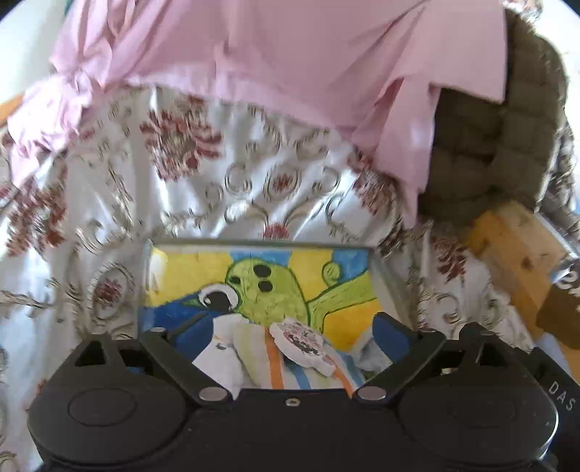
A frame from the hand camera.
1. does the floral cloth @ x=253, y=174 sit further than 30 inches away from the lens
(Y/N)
N.
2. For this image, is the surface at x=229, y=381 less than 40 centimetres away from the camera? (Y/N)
Y.
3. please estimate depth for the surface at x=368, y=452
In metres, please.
Approximately 0.041 metres.
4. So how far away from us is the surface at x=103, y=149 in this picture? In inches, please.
Approximately 13.6 inches.
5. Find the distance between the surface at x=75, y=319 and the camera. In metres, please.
Approximately 0.243 metres.
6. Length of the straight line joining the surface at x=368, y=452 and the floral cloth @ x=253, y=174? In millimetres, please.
Approximately 427 millimetres.
